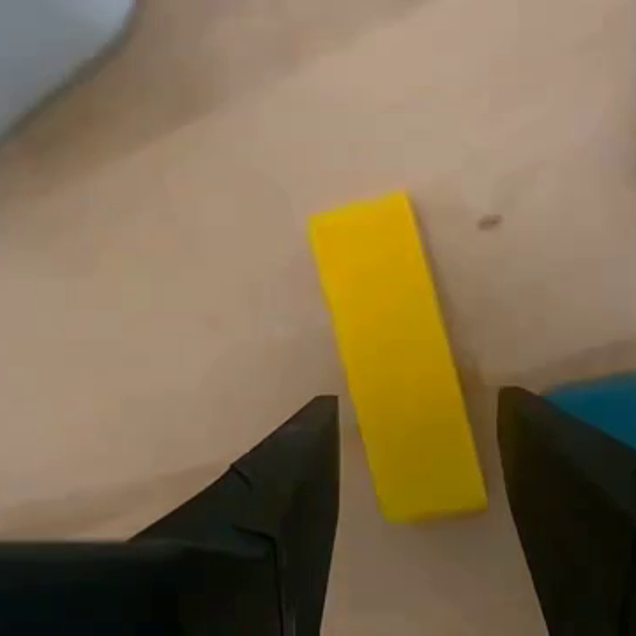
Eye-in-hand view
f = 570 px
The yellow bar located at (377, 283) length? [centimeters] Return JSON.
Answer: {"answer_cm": 7.5}
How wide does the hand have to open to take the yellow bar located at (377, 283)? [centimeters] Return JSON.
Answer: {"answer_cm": 2.5}
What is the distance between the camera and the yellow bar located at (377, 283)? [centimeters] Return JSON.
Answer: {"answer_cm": 13.4}
